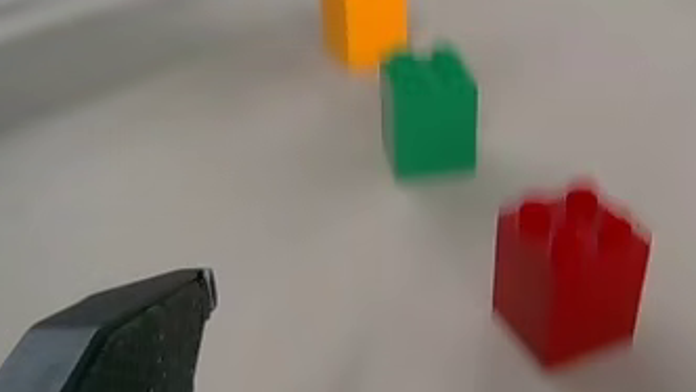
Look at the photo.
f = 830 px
To grasp the red cube, what opening width is needed? In mm, please. Answer: 42 mm
